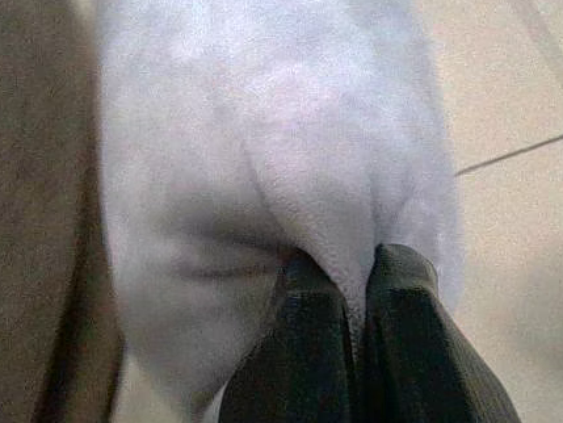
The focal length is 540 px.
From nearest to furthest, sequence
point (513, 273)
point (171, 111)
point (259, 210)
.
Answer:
point (259, 210) < point (171, 111) < point (513, 273)

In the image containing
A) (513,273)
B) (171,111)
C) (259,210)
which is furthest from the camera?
(513,273)

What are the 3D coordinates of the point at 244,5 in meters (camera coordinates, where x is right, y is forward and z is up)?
(-0.008, 0.113, 0.043)

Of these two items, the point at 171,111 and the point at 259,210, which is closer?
the point at 259,210

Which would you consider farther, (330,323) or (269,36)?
(269,36)

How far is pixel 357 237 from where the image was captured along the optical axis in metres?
0.080

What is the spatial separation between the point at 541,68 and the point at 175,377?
1.843ft

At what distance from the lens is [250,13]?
4.39 inches

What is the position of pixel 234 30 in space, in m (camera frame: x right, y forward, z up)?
(-0.010, 0.110, 0.037)

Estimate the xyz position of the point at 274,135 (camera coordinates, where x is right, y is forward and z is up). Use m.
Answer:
(-0.001, 0.091, 0.013)

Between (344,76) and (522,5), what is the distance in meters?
0.571

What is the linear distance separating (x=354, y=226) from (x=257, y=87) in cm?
3.5

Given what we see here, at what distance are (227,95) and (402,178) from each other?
3.6cm

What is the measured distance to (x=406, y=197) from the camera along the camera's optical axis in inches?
3.74

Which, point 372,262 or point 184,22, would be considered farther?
point 184,22

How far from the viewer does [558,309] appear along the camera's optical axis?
491 millimetres

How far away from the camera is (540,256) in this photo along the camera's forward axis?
504 mm

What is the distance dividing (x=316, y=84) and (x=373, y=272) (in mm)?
39

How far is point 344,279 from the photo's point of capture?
75 millimetres

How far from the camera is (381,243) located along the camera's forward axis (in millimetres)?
88

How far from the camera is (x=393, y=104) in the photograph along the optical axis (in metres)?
0.103

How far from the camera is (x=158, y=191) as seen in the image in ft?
0.356

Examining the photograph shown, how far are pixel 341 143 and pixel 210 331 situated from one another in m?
0.044
